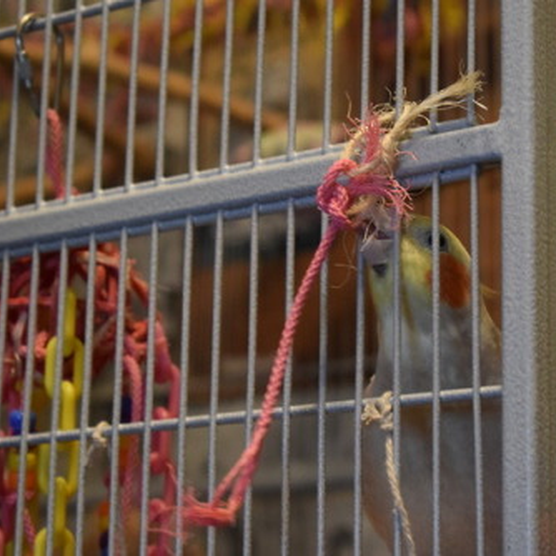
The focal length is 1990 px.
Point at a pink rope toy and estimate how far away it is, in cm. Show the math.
Position in the image: (347, 210)
Opposite edges: (203, 523), (470, 74)
Span in pixels = √((470 - 203)² + (523 - 74)²) = 522 px
Actual span ≈ 20.0 cm
Depth = focal length × actual span / span in pixels = 1990 × 20.0 / 522 = 76.2 cm
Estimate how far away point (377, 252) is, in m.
0.771
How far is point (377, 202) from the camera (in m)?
0.764
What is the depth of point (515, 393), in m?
0.716
